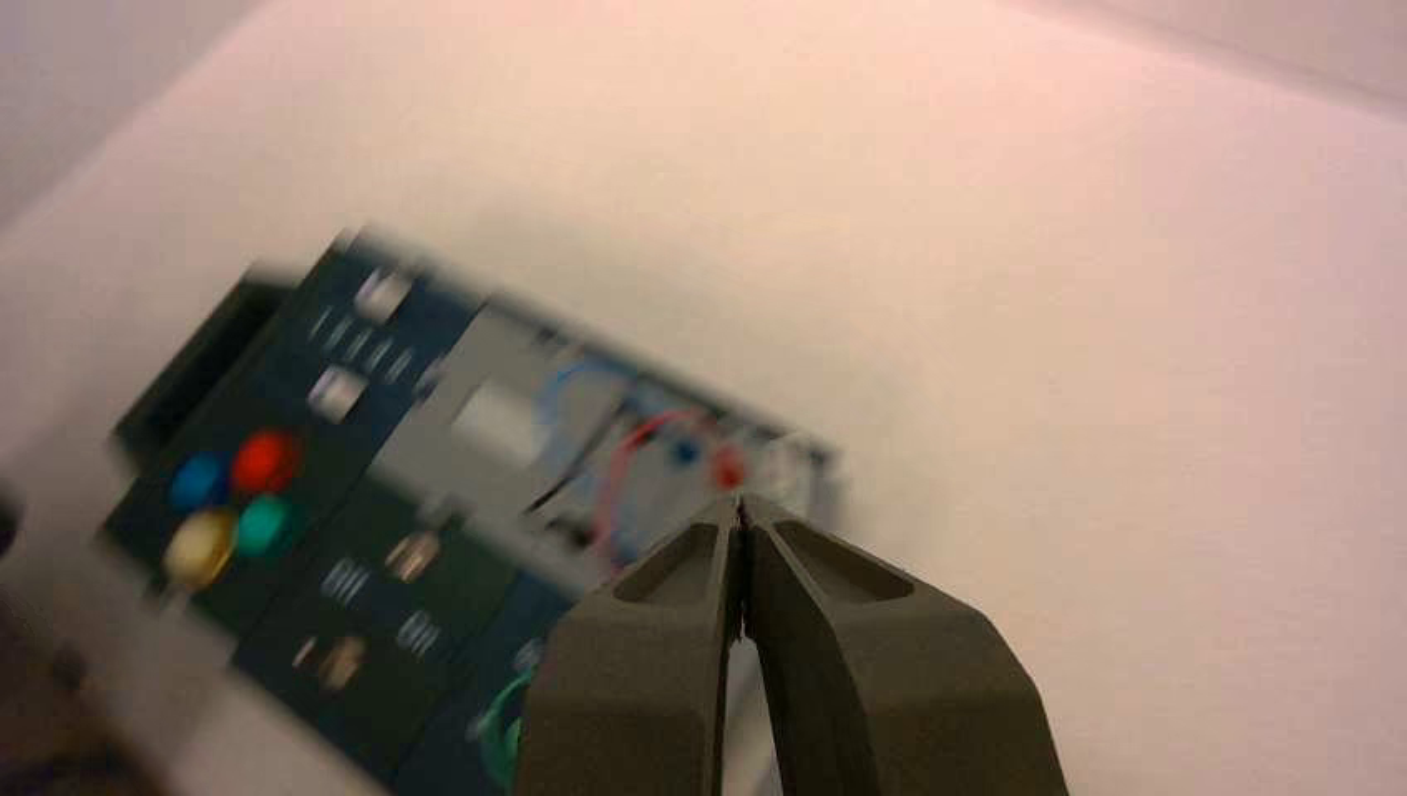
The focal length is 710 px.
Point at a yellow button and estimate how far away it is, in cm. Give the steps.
Location: (199, 549)
Endpoints: (180, 590), (220, 508)
Size in the image = √((220 − 180)² + (590 − 508)²) = 91 px
Actual size ≈ 4.1 cm
Distance = focal length × actual size / size in the image = 710 × 4.1 / 91 = 32.0 cm
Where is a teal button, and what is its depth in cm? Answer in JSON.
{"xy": [264, 524], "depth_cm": 33.0}
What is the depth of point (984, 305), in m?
0.426
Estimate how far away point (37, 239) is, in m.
0.566
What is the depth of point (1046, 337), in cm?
41.3
